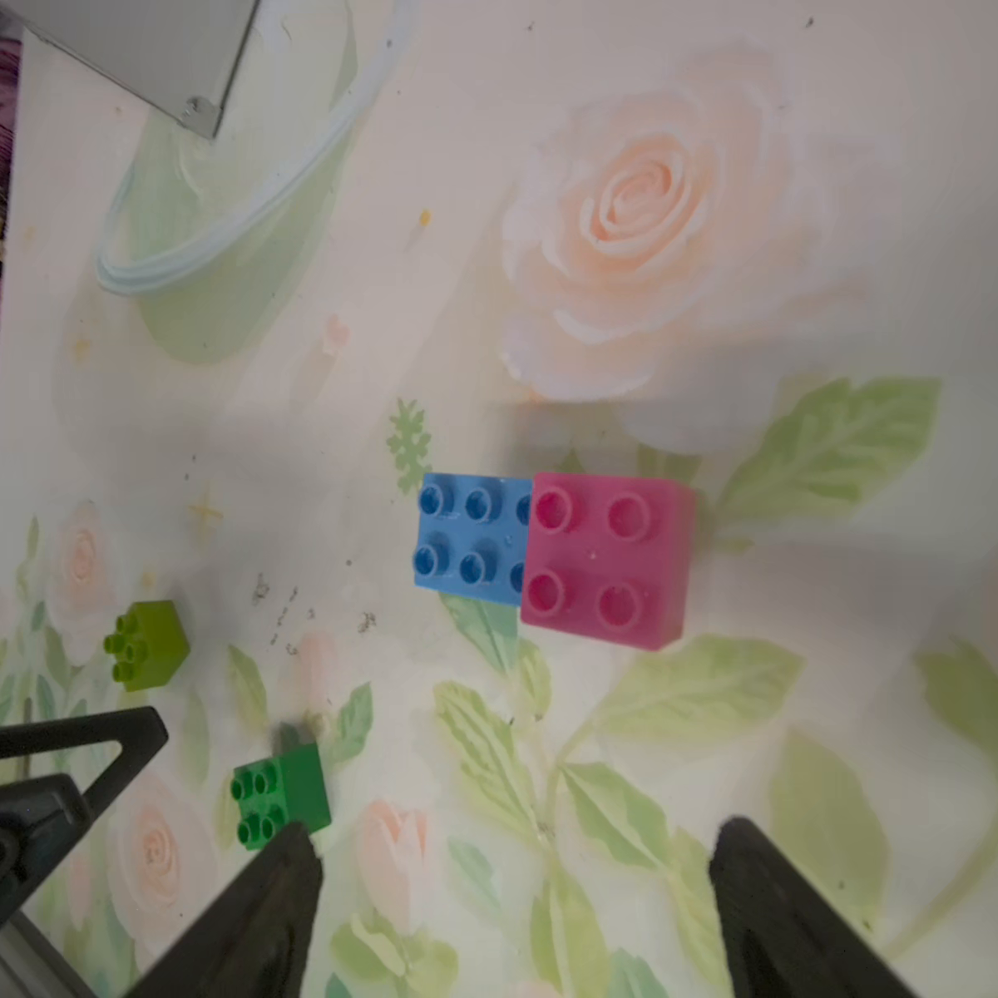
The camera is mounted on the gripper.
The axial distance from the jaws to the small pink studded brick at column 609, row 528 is 4cm.
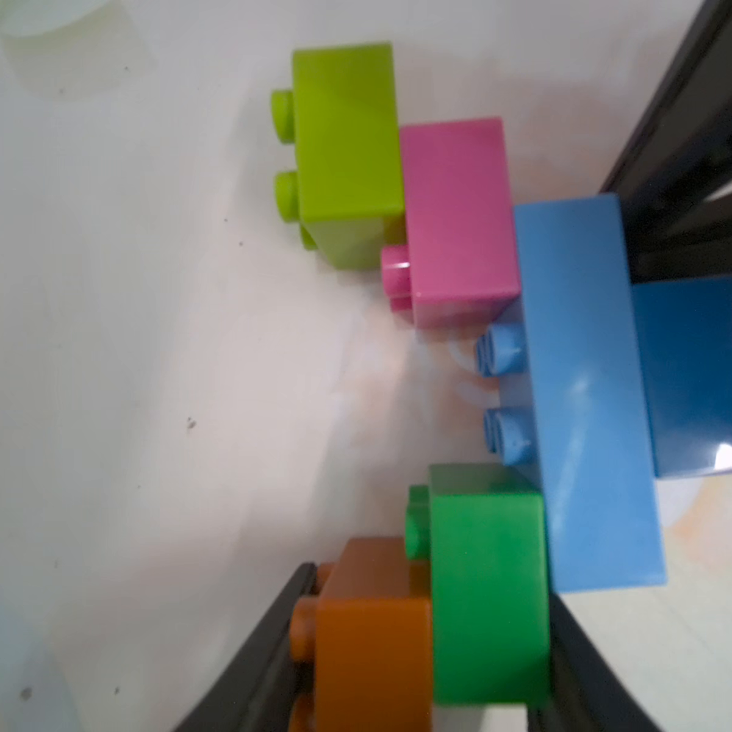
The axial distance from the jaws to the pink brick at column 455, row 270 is 2cm.
